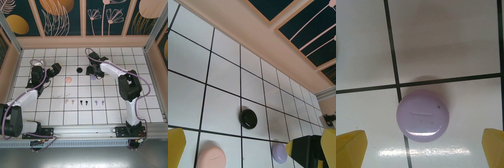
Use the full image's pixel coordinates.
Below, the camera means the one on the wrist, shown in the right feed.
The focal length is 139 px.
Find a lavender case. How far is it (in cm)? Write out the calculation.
Location: (422, 116)
Endpoints: (408, 94), (436, 139)
Size in pixels = √((436 − 408)² + (139 − 94)²) = 53 px
Real size ≈ 4.9 cm
Depth = focal length × real size ÷ size in pixels = 139 × 4.9 ÷ 53 = 12.9 cm
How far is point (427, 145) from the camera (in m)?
0.146
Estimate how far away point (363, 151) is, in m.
0.090
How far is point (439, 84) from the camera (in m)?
0.135
